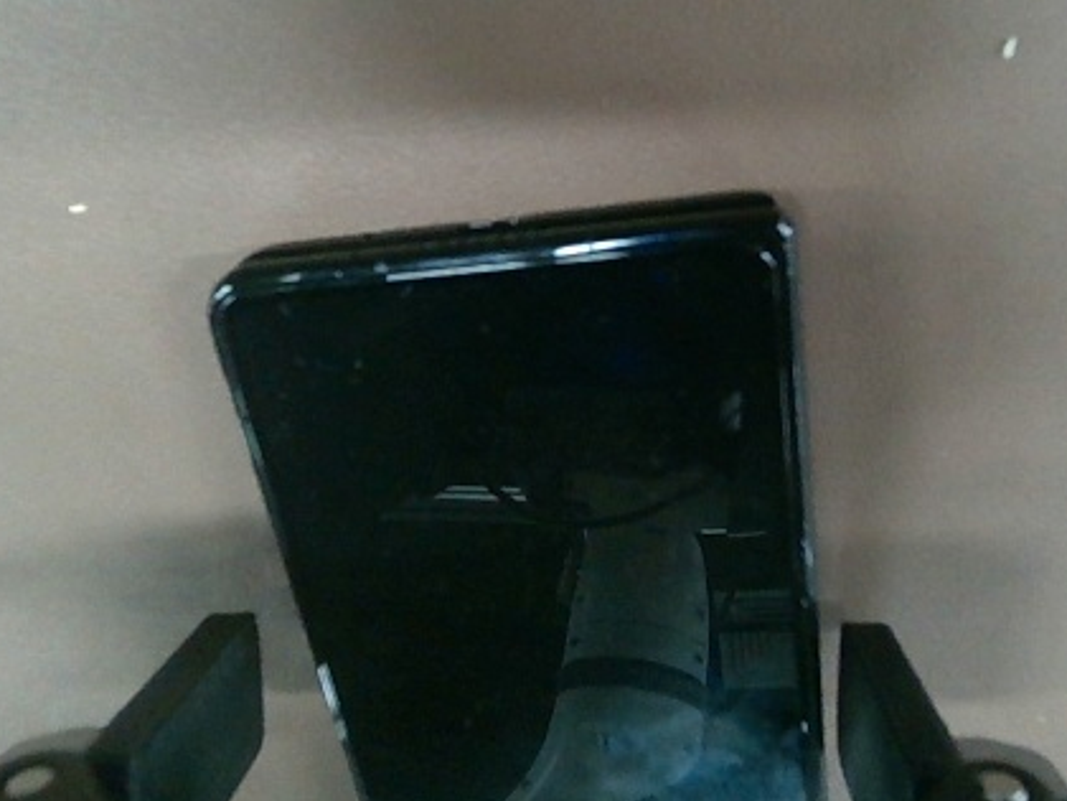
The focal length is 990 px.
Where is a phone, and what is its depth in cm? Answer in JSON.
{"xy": [524, 433], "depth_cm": 12.5}
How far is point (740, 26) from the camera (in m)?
0.111
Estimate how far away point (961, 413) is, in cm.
13.2
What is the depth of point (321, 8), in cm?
11.1
